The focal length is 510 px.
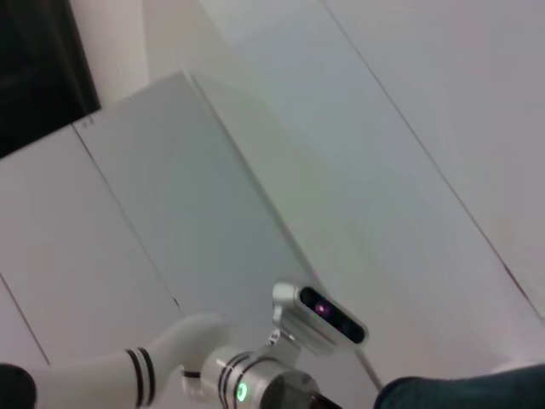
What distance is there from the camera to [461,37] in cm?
58.0

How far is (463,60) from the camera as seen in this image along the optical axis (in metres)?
0.593

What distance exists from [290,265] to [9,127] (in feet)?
14.228

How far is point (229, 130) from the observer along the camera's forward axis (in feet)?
4.994

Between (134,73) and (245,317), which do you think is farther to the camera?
(134,73)

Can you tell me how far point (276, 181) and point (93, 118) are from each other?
2.010 ft

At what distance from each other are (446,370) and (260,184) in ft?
2.476

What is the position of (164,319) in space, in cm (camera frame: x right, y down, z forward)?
(-32.6, 32.6, 148.5)

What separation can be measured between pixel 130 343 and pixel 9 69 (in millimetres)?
4094

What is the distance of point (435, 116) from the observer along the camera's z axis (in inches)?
26.65

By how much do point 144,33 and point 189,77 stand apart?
35.7 cm

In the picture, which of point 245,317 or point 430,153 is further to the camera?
point 245,317

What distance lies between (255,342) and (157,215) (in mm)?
468

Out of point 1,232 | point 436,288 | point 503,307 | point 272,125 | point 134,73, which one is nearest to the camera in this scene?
point 503,307

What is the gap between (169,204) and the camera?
5.043ft

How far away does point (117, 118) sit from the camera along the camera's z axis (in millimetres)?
1569

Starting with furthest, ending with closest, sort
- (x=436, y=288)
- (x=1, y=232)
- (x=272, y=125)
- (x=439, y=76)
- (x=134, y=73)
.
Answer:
(x=134, y=73) > (x=1, y=232) > (x=272, y=125) > (x=436, y=288) > (x=439, y=76)

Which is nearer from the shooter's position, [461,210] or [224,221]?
[461,210]

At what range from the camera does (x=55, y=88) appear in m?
4.902

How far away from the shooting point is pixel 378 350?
1.322m

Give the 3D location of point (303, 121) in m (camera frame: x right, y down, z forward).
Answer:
(0.050, -0.170, 1.031)

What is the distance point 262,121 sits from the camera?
1239 mm

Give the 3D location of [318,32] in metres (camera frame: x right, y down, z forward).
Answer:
(0.064, -0.274, 0.818)
